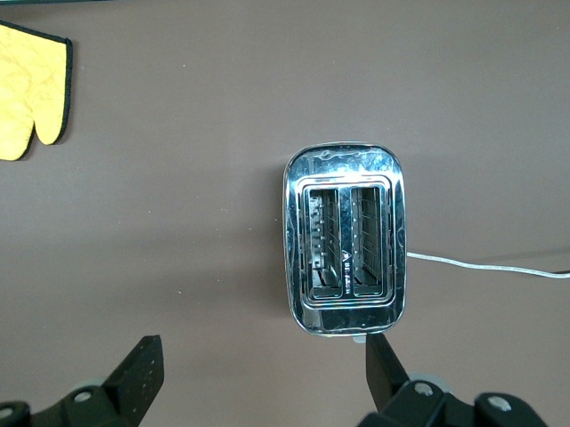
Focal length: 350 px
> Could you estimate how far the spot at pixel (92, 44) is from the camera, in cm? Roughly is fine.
about 59 cm
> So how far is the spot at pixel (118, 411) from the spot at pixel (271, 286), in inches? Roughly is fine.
about 20 in
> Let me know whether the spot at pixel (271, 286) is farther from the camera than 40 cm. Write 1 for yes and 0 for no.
1
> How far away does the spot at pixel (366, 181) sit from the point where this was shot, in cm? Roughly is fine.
about 43 cm
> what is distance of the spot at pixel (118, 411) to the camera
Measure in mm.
about 112 mm
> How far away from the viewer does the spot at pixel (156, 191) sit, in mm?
about 611 mm
